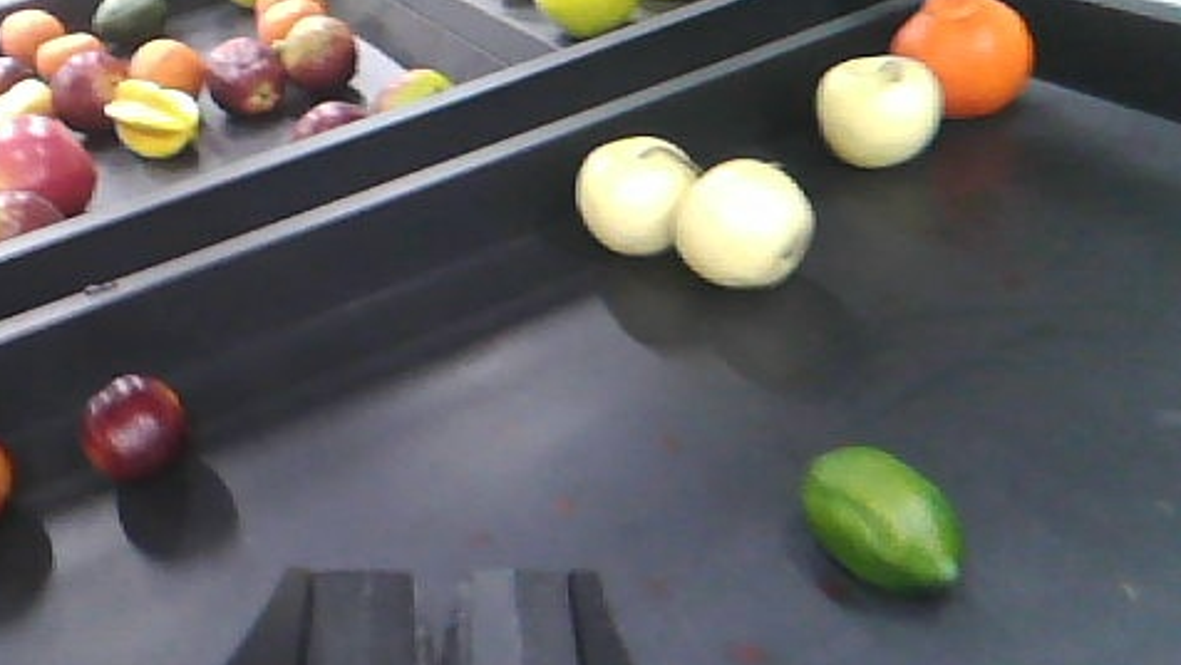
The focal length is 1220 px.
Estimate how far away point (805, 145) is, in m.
0.96
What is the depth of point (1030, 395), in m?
0.66
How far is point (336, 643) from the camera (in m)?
0.10
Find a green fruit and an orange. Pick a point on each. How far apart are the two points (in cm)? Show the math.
Green fruit: pixel (874, 512), depth ≈ 55.4 cm
Orange: pixel (162, 60), depth ≈ 122.6 cm
Gap across the image ≈ 59.2 cm
Depth gap = 122.6 - 55.4 = 67.2 cm
Total distance = √(gap across the image² + depth gap²) = √(59.2² + 67.2²) = 89.6 cm
